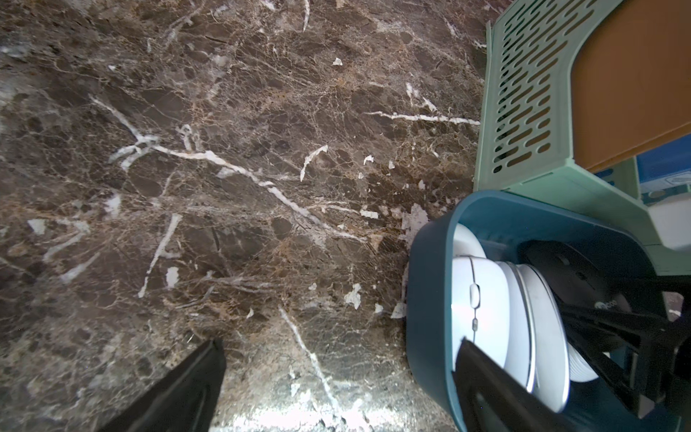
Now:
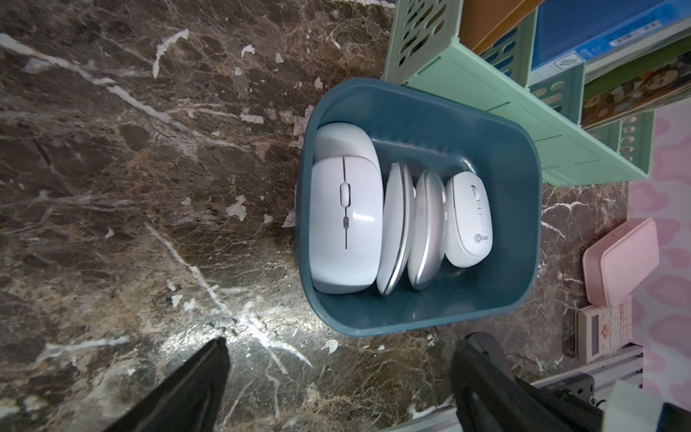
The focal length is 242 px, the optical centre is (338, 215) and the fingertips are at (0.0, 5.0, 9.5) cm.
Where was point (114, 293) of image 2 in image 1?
[244, 376]
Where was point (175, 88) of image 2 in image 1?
[314, 188]
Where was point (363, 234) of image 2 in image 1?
[490, 338]
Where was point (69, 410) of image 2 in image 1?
out of view
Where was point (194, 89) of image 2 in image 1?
[328, 189]
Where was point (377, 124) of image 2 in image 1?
[488, 226]
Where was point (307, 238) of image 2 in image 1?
[449, 340]
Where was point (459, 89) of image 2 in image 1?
[565, 197]
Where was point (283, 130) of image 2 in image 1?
[393, 225]
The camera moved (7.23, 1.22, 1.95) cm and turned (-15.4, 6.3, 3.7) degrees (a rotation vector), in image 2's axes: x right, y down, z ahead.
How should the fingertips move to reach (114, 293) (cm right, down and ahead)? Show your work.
In image 1: (244, 376)
Lens distortion: small
With the camera's turn undone = (244, 376) rotated by (15.4, -6.3, -3.7) degrees = (234, 305)
Disparity in x = 234 - 114 = 120 px
Pixels from centre = 234 - 338 = -104 px
Depth = (focal length · move right - pixels from centre · move ahead) / disparity = (242 · 7.23 - (-104) · 1.95) / 120 = (1749.66 - (-202.8)) / 120 = 1952.46 / 120 = 16.3 cm
Right of the camera ≈ -15.1 cm
Down from the camera ≈ 5.0 cm
From the fingertips = (right, down, depth) - fingertips = (-15.1, 5.0, 16.3) - (0.0, 5.0, 9.5) = (-15.1, 0.0, 6.8) cm
Between the fingers? no
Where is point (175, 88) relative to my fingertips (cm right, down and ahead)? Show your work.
In image 1: (314, 188)
Lens distortion: small
With the camera's turn undone = (314, 188) rotated by (15.4, -6.3, -3.7) degrees = (280, 120)
Disparity in x = 280 - 175 = 105 px
Pixels from centre = 280 - 338 = -58 px
Depth = (focal length · move right - pixels from centre · move ahead) / disparity = (242 · 7.23 - (-58) · 1.95) / 105 = (1749.66 - (-113.1)) / 105 = 1862.76 / 105 = 17.7 cm
Right of the camera ≈ -11.9 cm
Down from the camera ≈ -8.7 cm
From the fingertips = (right, down, depth) - fingertips = (-11.9, -8.7, 17.7) - (0.0, 5.0, 9.5) = (-11.9, -13.7, 8.2) cm
Between the fingers? no
